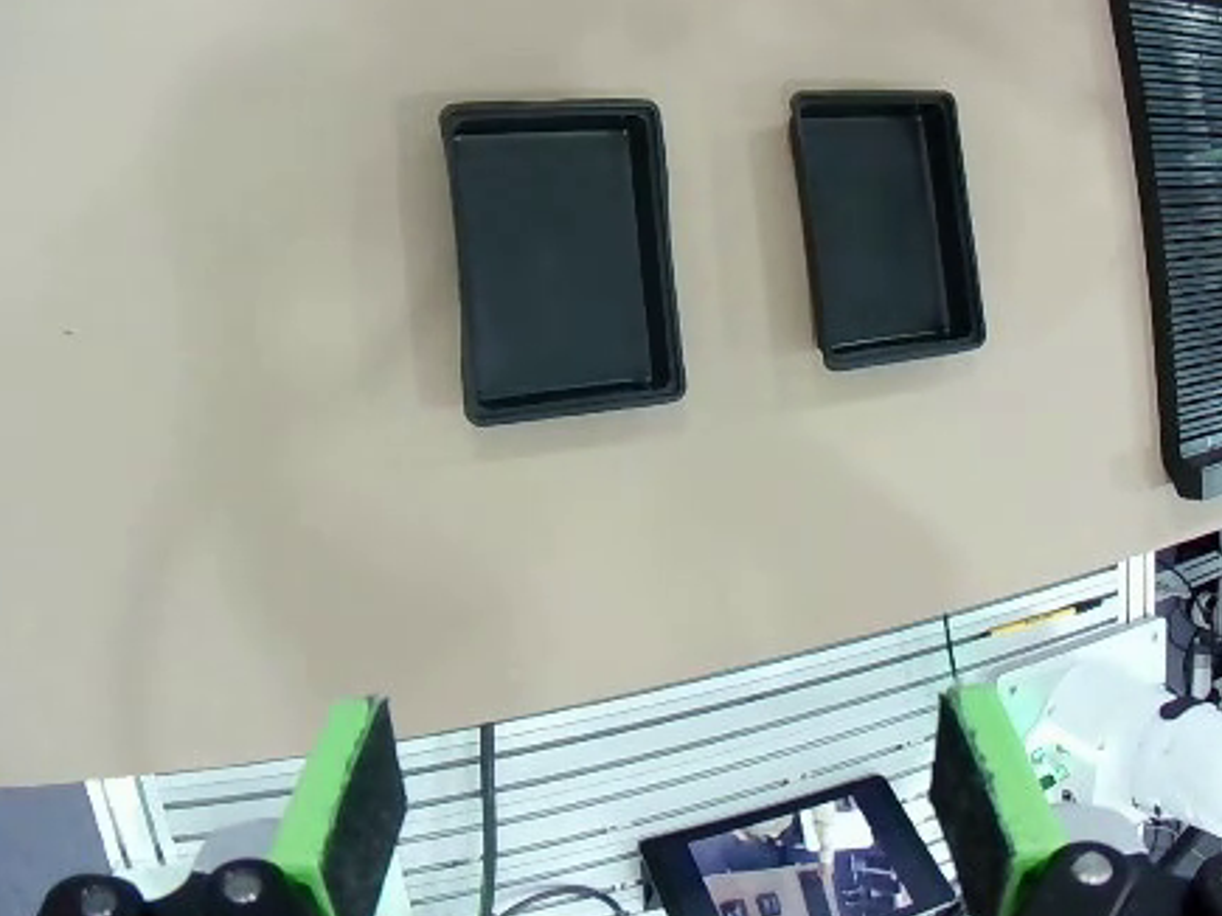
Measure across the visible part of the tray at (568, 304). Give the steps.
True size: about 13.1 cm
Edges: (458, 266), (668, 249)
Apparent size = sqrt((668 - 458)^2 + (266 - 249)^2) = 211 px
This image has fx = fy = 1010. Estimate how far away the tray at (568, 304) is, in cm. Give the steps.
Depth = focal length * true size / apparent size = 1010 * 13.1 / 211 = 62.7 cm
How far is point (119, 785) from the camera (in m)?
0.662
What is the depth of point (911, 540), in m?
0.731
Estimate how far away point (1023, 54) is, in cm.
75.2
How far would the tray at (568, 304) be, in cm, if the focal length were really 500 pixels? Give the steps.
Depth = focal length * true size / apparent size = 500 * 13.1 / 211 = 31.0 cm
